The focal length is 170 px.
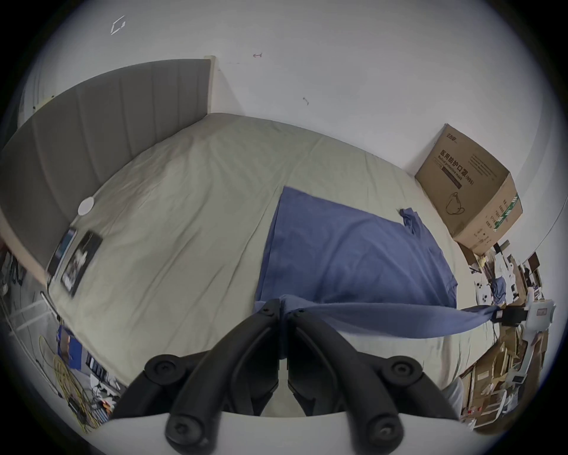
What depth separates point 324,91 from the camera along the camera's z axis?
2.376 ft

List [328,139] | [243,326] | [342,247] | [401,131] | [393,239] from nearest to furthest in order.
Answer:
[243,326]
[342,247]
[393,239]
[328,139]
[401,131]

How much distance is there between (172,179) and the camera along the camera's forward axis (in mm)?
362

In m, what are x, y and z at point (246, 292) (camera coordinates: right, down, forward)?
(-0.059, 0.101, 0.248)

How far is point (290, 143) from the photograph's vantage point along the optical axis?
1.807ft

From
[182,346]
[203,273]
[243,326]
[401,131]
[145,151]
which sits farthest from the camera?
[401,131]

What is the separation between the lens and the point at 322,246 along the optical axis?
1.034 feet

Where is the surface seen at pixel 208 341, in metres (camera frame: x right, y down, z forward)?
(-0.111, 0.164, 0.193)

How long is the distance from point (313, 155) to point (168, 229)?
1.552ft

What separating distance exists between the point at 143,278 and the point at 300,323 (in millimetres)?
294

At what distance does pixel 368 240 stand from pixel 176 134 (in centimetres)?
75.5

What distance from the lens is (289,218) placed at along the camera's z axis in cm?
34.4

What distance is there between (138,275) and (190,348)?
0.520 ft

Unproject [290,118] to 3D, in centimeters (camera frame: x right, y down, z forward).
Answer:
(3.3, -59.0, 78.0)

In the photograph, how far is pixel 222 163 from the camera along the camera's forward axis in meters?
0.423

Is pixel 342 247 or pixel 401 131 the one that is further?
pixel 401 131

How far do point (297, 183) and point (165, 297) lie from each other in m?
0.380

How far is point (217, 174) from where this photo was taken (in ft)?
1.287

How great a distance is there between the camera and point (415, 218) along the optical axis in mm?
419

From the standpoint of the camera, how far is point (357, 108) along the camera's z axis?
76.3cm

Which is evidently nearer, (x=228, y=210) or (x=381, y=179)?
(x=228, y=210)

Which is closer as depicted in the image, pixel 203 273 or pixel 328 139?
pixel 203 273

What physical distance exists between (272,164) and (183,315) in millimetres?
416
